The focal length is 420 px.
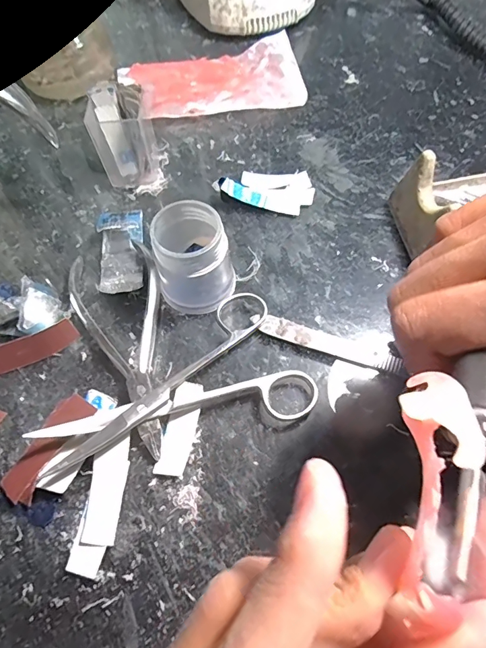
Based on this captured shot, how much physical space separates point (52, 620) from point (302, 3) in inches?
18.03

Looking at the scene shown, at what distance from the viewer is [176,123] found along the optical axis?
1.068 feet

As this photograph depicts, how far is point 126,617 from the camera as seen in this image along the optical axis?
0.18 meters

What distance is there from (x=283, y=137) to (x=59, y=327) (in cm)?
20.9

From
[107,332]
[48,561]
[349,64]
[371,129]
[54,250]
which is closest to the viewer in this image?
[48,561]

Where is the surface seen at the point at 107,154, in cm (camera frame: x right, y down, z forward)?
(-9.0, -11.3, 28.2)

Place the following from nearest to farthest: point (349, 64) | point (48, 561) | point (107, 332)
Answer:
point (48, 561)
point (107, 332)
point (349, 64)

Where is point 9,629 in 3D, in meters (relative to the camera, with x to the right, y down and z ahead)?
(-0.099, 0.129, 0.179)

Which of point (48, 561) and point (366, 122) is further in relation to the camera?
point (366, 122)

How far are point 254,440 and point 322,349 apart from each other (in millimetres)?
61

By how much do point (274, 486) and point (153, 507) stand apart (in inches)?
2.30

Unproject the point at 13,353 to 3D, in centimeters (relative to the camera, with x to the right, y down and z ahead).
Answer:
(-12.3, 1.6, 22.7)

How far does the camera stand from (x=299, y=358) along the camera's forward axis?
23.4 cm

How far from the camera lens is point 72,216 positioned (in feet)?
0.93

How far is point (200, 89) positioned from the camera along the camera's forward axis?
13.27 inches

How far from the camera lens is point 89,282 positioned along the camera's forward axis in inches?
10.11

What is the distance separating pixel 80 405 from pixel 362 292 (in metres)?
0.17

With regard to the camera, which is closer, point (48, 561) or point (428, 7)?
point (48, 561)

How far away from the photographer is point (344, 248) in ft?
0.88

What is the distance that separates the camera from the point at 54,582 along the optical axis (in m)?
0.19

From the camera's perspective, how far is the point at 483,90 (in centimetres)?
33.7

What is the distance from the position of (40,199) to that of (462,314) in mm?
277
